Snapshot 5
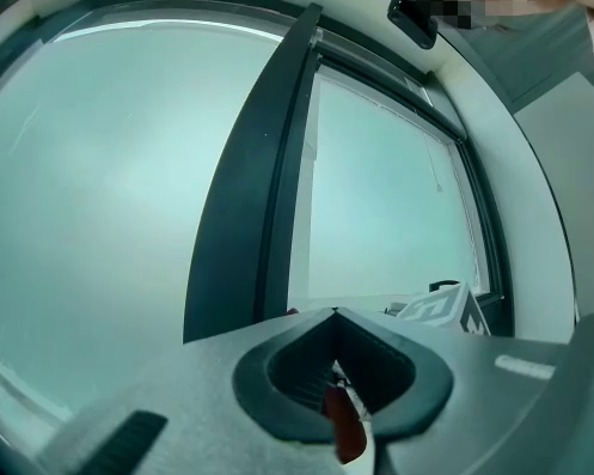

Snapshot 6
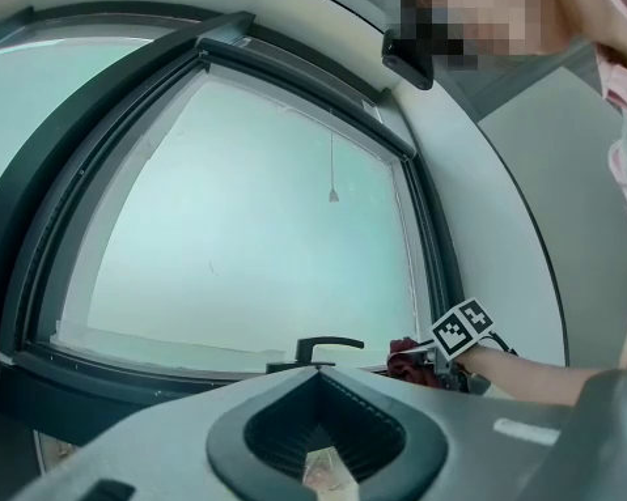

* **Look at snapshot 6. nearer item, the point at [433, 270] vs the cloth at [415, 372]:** the cloth at [415, 372]
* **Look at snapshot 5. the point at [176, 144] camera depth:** 305 mm
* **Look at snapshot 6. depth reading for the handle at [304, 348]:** 289 mm
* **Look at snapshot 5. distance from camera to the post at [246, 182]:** 229 mm
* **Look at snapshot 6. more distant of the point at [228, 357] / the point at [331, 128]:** the point at [331, 128]
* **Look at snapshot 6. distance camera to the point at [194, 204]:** 321 mm
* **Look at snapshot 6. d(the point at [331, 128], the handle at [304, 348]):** 690 mm
